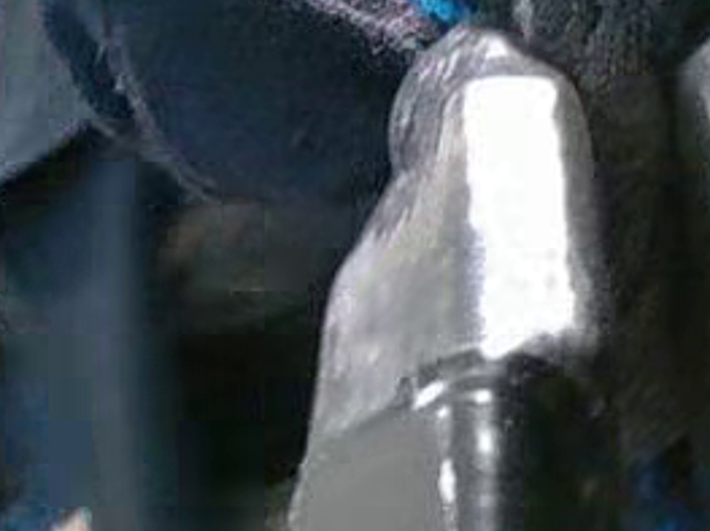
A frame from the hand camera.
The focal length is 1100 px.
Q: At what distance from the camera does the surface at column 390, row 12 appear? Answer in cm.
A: 9.9 cm
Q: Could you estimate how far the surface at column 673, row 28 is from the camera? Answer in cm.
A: 7.7 cm
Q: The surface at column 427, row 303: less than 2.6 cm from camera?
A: No
